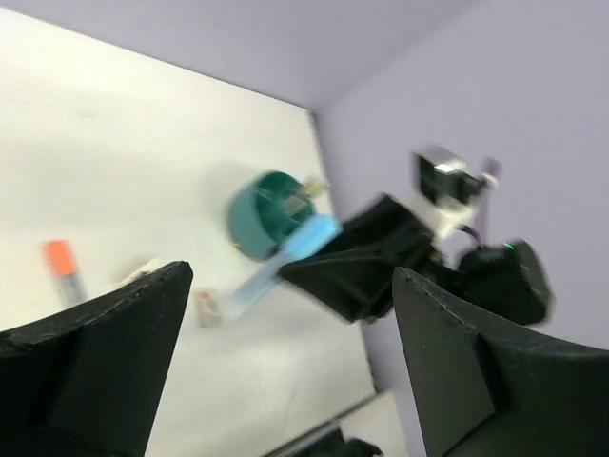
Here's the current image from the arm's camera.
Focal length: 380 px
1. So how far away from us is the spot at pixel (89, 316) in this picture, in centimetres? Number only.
9.0
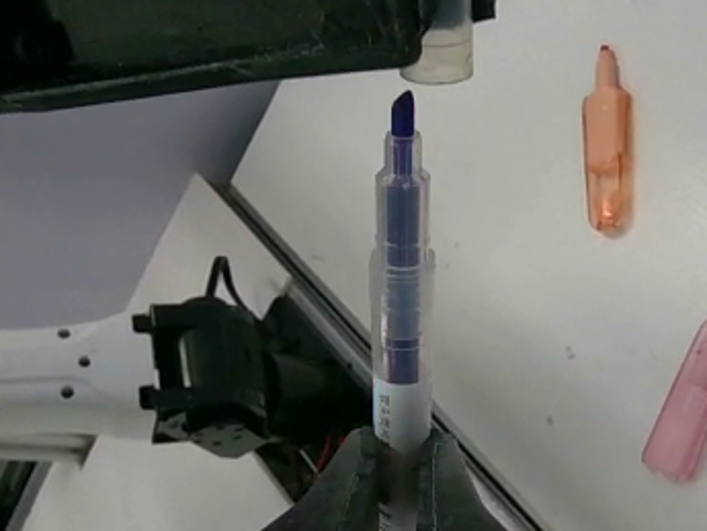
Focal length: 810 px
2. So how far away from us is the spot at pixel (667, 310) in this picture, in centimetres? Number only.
41.2
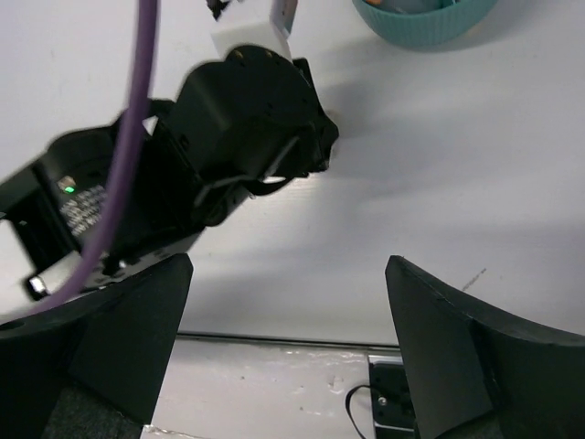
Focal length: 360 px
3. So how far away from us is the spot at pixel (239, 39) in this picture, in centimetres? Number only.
25.1
